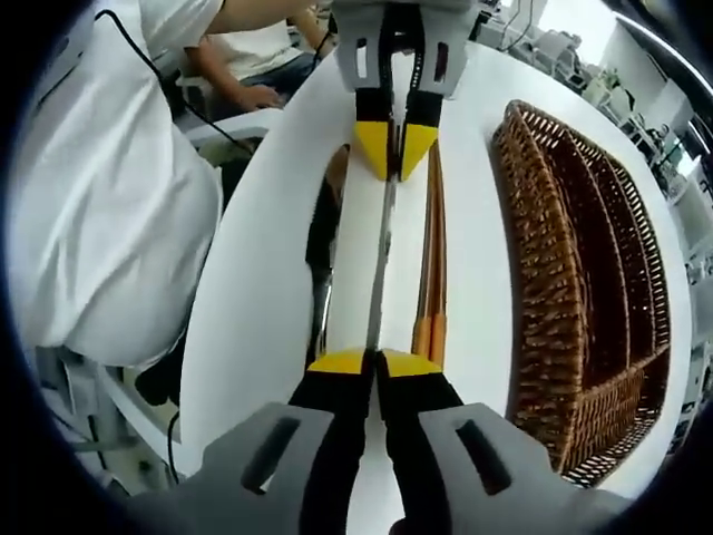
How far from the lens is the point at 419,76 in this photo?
0.108 m

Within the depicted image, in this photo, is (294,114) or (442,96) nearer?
(442,96)

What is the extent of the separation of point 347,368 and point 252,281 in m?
0.084

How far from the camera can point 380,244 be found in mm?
151

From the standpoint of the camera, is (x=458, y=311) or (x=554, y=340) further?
(x=458, y=311)

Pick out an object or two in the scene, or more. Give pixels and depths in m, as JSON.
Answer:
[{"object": "thin metal utensil", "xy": [381, 261], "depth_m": 0.147}, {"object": "wicker basket", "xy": [533, 278], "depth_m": 0.131}, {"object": "black-handled utensil", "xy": [322, 252], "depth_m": 0.146}]

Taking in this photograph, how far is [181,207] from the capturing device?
0.626ft

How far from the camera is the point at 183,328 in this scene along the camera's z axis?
0.693ft

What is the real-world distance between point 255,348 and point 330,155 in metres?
0.151

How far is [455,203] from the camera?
17.2 centimetres

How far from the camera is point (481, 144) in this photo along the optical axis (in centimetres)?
20.6

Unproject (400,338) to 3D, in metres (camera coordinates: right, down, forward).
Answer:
(0.019, 0.050, 0.130)

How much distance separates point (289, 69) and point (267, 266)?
2.623ft

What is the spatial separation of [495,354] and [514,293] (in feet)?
0.151

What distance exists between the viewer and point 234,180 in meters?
0.316

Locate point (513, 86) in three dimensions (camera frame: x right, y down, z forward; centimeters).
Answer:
(26.9, -30.8, 29.8)

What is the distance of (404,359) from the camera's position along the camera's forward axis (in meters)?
0.099

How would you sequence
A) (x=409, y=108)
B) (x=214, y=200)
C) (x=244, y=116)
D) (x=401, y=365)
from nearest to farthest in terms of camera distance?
(x=401, y=365), (x=409, y=108), (x=214, y=200), (x=244, y=116)
